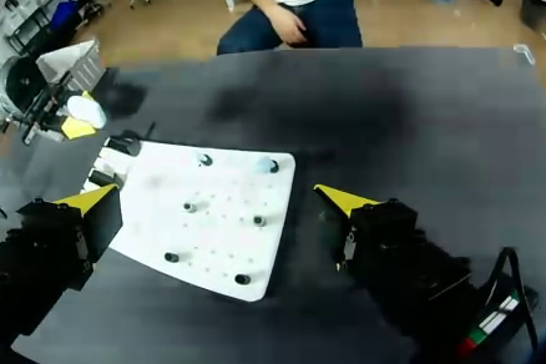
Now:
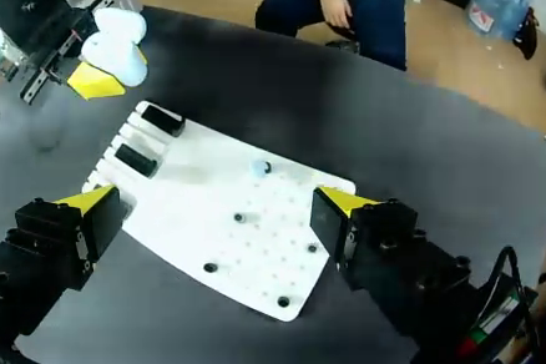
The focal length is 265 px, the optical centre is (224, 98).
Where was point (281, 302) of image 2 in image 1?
[239, 279]
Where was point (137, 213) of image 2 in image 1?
hidden
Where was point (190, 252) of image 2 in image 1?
[155, 248]
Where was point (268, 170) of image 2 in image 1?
[208, 161]
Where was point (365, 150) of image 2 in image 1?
[300, 122]
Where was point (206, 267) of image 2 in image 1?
[166, 257]
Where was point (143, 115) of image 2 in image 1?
[109, 146]
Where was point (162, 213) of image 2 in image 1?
[130, 220]
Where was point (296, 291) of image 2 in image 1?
[254, 267]
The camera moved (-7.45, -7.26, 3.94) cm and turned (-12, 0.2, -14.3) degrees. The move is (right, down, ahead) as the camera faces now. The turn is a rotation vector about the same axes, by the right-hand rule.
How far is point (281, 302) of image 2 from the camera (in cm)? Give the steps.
Match in image 1: (239, 279)
Lens distortion: too large to triangulate
Estimated depth ≈ 18.6 cm
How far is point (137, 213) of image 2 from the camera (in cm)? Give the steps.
Match in image 1: hidden, so can't triangulate
Estimated depth ≈ 27.4 cm
